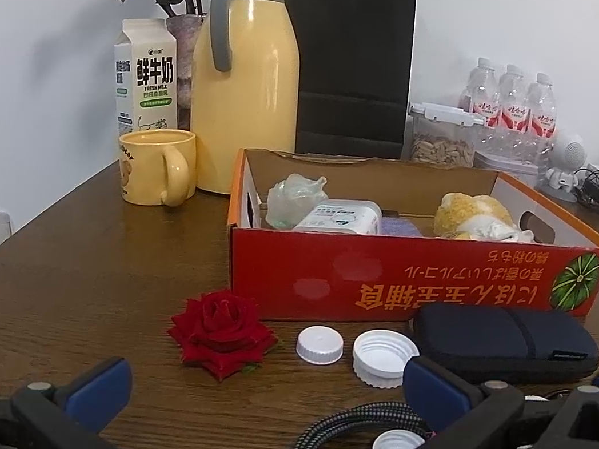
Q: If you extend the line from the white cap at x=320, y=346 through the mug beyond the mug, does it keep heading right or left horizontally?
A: Left.
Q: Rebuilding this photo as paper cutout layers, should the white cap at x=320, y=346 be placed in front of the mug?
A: Yes.
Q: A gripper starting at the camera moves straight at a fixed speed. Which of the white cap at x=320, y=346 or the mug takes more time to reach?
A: The mug.
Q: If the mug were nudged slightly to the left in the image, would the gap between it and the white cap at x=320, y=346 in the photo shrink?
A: No.
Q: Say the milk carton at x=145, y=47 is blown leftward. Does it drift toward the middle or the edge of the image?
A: The edge.
